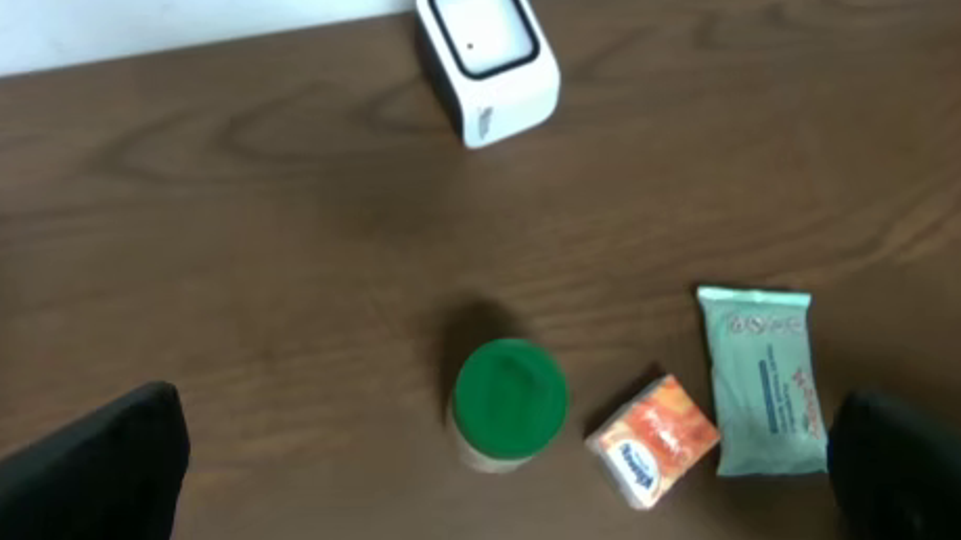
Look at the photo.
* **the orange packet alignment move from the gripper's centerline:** Right: 10.1 centimeters / down: 27.1 centimeters.
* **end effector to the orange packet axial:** 25.5 centimeters.
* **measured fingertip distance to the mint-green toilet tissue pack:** 42.7 centimeters.
